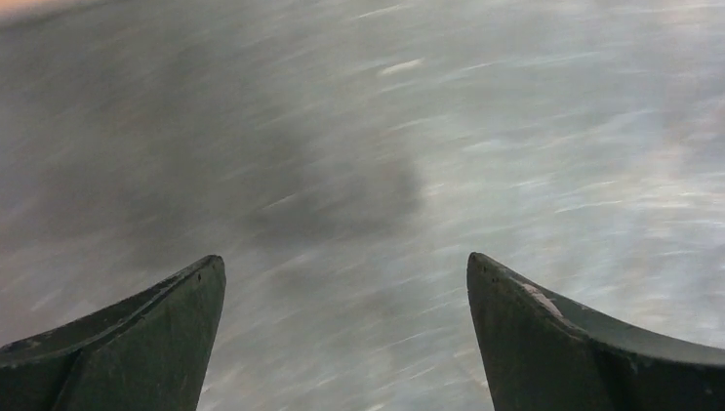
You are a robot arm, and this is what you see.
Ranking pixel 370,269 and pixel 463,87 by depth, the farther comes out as pixel 370,269.
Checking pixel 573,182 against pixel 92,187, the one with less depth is pixel 92,187.
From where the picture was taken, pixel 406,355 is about 8.2 in away.
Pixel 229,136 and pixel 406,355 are 5.2 in apart.
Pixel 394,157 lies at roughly 6.6 in from the camera.
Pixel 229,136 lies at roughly 6.0 in from the camera.
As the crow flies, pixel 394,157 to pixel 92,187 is 4.5 in.
